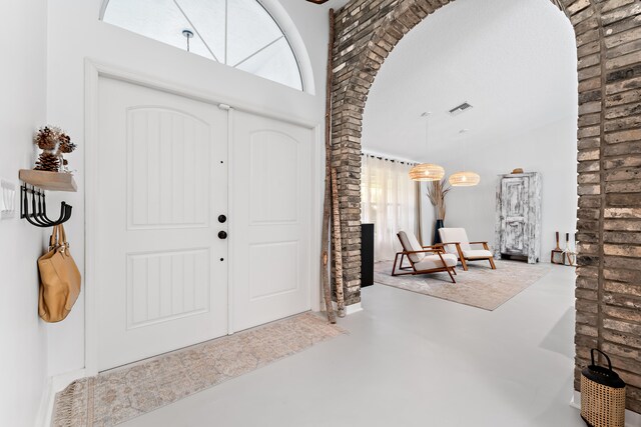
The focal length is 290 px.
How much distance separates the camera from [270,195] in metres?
2.75

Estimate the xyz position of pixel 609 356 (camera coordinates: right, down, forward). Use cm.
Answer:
(149, 74, 147)

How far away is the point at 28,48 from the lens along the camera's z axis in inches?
49.9

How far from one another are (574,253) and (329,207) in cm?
619

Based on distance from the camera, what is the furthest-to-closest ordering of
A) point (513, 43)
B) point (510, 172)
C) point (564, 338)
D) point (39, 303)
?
1. point (510, 172)
2. point (513, 43)
3. point (564, 338)
4. point (39, 303)

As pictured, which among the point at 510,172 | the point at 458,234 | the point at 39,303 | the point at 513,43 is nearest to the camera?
the point at 39,303

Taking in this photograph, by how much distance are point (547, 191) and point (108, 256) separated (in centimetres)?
802

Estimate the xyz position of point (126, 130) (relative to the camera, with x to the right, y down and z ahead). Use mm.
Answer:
(-1374, -589, 2023)

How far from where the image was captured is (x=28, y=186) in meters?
1.34

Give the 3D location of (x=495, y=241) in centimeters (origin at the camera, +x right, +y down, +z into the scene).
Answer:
(425, 68, 695)

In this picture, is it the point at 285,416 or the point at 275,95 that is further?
the point at 275,95

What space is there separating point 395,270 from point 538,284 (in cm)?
220

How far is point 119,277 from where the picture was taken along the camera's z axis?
2.00 meters

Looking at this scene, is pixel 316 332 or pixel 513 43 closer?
pixel 316 332

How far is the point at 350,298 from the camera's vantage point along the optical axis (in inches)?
120

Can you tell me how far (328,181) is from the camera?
300 cm

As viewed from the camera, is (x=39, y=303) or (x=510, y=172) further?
(x=510, y=172)

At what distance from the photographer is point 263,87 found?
261 centimetres

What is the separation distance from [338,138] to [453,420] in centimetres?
249

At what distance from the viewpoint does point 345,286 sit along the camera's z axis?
3.02 metres

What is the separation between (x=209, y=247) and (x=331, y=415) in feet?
5.01

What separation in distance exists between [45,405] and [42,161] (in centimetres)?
130

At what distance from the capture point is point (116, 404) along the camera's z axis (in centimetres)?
163
